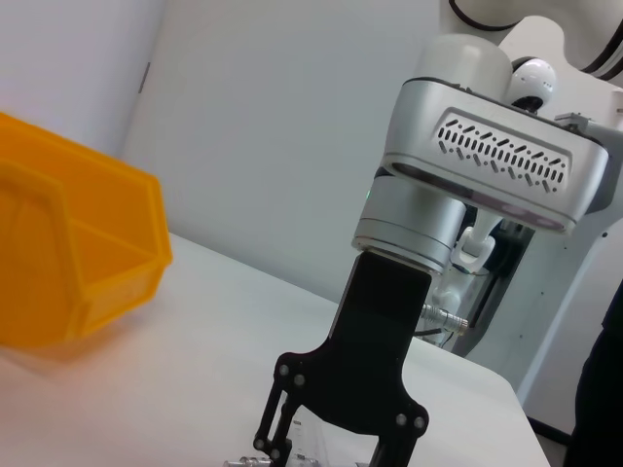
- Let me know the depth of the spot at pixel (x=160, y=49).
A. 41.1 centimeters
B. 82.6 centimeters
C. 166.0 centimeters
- B.
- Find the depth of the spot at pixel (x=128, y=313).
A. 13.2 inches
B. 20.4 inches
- B.
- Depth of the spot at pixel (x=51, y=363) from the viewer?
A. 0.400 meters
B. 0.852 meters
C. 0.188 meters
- A.
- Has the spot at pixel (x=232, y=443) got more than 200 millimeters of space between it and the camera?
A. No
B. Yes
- B.
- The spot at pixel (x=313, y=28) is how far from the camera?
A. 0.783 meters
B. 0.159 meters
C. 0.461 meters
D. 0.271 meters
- A.
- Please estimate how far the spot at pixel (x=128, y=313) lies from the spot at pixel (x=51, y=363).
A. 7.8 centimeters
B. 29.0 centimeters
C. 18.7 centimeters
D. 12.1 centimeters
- D.
